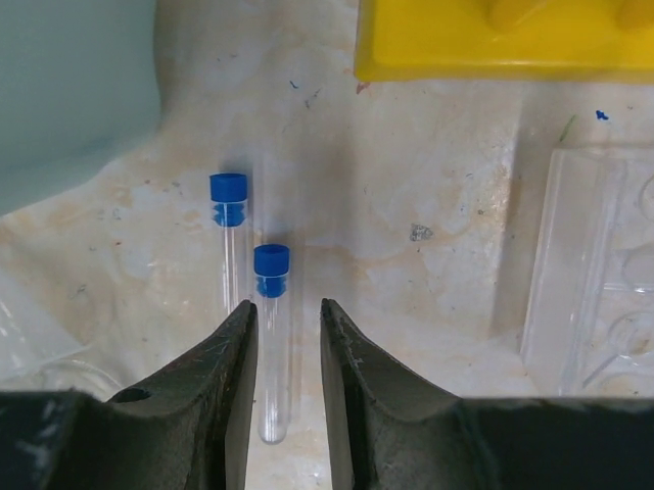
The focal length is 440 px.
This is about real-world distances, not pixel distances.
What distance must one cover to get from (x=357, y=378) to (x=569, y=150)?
0.106 m

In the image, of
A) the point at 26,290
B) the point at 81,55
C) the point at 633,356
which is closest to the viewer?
the point at 81,55

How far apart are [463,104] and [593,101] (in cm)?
3.8

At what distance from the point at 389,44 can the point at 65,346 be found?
0.584 ft

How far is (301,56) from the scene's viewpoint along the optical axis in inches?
5.58

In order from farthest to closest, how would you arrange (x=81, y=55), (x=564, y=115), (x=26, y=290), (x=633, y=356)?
1. (x=26, y=290)
2. (x=633, y=356)
3. (x=564, y=115)
4. (x=81, y=55)

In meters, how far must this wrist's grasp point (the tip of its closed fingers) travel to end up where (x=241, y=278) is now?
0.029

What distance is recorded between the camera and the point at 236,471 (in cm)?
9.7

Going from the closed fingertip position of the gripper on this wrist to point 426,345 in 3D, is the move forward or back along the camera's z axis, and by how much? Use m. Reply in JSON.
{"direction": "forward", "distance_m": 0.019}

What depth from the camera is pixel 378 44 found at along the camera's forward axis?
127mm

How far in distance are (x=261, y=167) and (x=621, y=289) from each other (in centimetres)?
12.9

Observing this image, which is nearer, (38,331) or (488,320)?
(488,320)

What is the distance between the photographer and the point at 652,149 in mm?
139

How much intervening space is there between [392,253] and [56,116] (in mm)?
109

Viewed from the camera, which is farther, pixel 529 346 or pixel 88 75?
pixel 529 346

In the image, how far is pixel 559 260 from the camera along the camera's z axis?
5.98 inches

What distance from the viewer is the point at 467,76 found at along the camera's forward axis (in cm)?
13.6

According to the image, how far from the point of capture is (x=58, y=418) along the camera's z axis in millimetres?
32

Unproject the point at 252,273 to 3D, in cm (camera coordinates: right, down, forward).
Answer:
(-2.8, 1.1, 16.6)

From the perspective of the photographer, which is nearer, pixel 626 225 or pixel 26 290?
pixel 626 225

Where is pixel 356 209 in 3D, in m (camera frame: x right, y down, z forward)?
(0.010, -0.012, 0.155)

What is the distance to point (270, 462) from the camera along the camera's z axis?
7.58 inches

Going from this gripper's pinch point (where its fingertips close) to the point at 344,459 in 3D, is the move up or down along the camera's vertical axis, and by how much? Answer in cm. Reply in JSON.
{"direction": "down", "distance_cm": 1.8}

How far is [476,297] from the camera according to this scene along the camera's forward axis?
159 millimetres

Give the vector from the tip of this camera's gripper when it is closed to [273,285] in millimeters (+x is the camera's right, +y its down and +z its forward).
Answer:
(-7, -7, 7)

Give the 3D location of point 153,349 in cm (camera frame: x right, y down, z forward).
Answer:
(-7.3, 4.4, 18.2)

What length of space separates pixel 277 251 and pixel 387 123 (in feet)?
0.186
